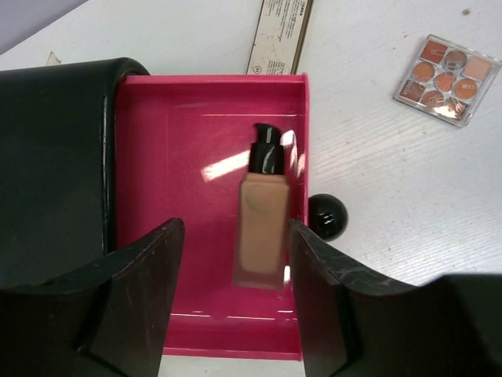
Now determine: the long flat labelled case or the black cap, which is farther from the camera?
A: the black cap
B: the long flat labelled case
B
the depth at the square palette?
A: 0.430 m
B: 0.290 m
B
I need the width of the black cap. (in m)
0.020 m.
